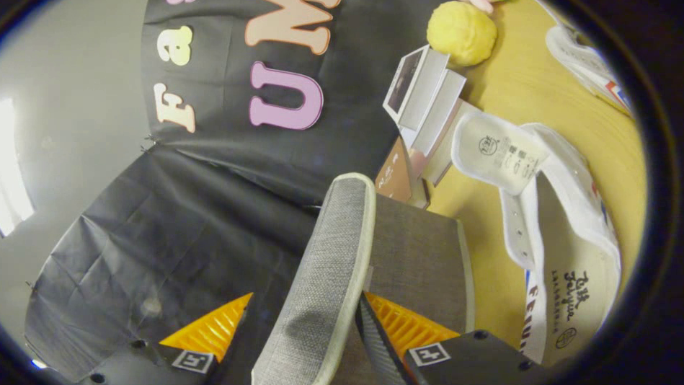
Q1. Is the point at <168, 311> at a shallower depth than the point at <146, 145>?
A1. yes

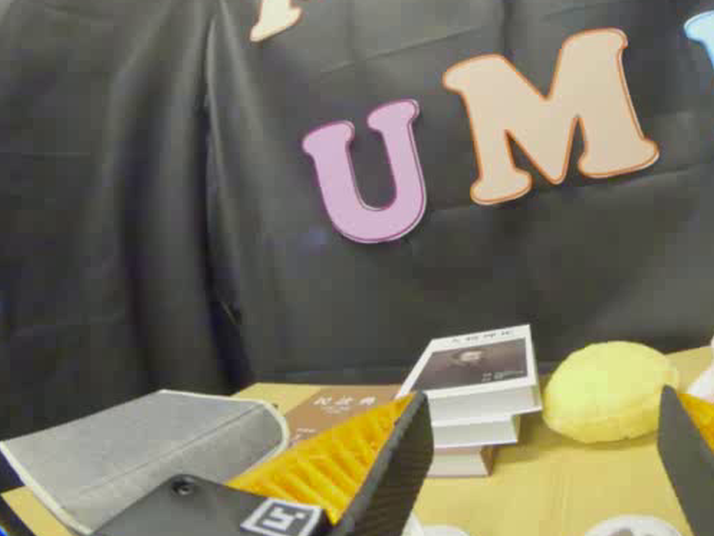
Q2. Is the point at <270, 17> at a shallower depth than the point at <713, 38>?
A2. no

